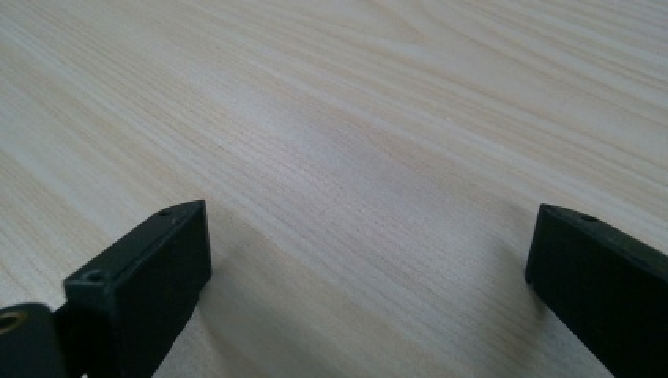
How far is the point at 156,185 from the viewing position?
114 millimetres

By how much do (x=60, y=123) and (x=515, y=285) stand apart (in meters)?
0.165

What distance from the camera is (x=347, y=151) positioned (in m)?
0.120

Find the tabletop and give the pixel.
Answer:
[355, 158]

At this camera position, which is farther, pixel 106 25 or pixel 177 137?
pixel 106 25

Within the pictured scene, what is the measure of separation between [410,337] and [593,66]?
0.131 metres

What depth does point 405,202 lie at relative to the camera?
11.1cm

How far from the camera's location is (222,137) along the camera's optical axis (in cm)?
12.3

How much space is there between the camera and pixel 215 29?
14.8cm

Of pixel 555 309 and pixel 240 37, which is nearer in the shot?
pixel 555 309

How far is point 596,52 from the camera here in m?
0.141

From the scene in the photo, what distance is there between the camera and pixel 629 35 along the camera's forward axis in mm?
146

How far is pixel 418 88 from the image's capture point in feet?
0.436

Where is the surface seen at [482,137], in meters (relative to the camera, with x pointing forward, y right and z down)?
(0.122, 0.054, -0.018)

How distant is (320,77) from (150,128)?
0.066 m

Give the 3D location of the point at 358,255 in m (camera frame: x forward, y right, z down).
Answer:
(0.103, 0.008, 0.020)

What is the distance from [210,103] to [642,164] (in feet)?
0.510

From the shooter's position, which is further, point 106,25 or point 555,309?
point 106,25
